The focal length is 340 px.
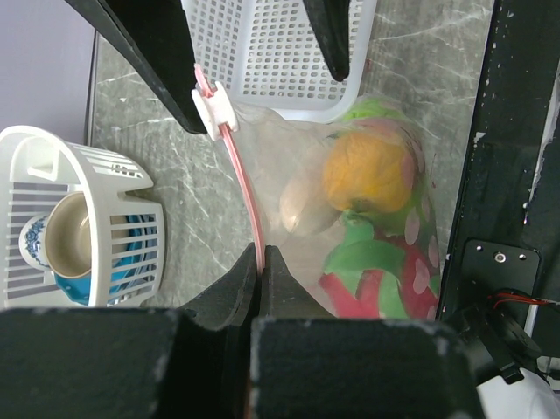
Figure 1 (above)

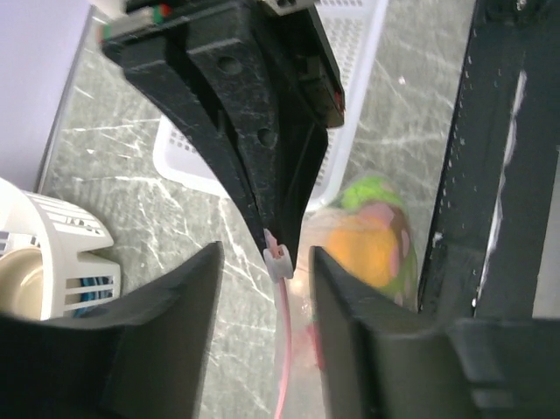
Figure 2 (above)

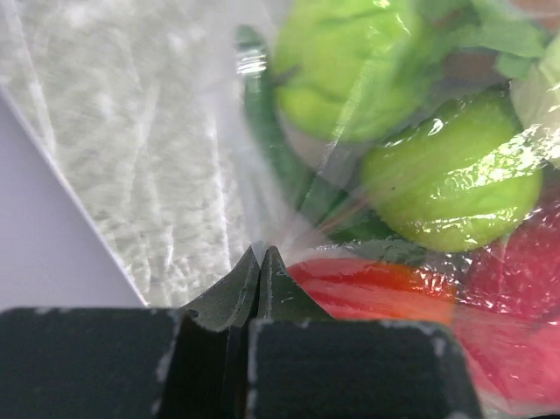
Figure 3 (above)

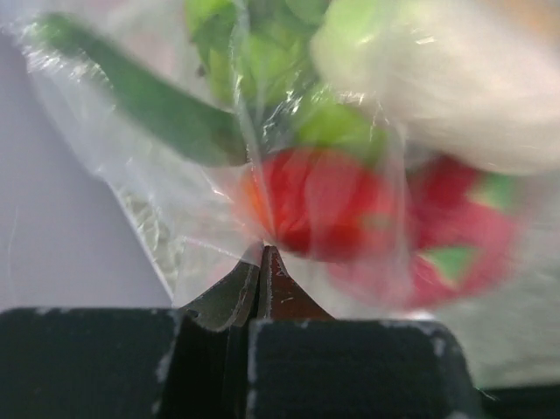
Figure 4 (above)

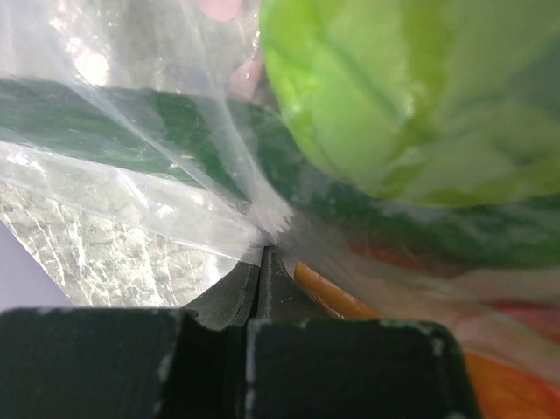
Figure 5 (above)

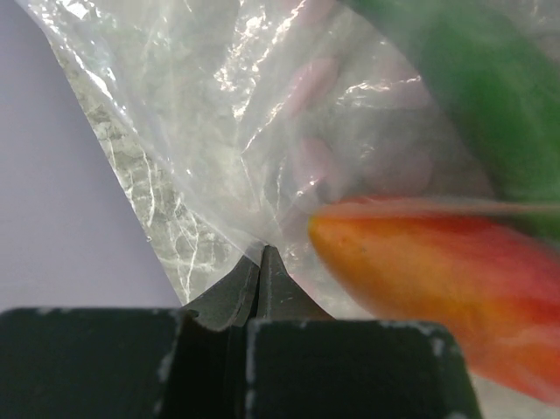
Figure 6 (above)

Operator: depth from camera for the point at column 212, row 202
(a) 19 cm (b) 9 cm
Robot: a
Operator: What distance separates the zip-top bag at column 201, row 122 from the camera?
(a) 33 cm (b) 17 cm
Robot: b
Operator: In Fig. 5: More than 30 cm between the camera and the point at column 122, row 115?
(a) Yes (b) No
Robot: b
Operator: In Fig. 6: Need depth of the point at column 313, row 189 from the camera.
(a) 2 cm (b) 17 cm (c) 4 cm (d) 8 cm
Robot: b
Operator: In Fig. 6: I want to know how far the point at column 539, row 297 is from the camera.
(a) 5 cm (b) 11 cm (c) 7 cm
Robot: b
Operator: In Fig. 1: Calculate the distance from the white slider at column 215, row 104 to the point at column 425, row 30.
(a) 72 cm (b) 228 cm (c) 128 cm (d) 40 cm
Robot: d
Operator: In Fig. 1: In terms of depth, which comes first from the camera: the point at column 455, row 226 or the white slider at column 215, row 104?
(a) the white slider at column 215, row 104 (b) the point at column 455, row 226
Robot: a
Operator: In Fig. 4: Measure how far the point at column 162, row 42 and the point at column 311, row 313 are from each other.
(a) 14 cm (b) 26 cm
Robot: b
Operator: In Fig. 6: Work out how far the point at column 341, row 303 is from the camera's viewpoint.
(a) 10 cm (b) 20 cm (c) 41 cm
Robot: b
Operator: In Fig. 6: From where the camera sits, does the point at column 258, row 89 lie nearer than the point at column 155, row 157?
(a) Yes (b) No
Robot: a
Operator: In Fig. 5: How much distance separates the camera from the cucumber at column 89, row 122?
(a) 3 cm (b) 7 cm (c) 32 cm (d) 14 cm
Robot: d
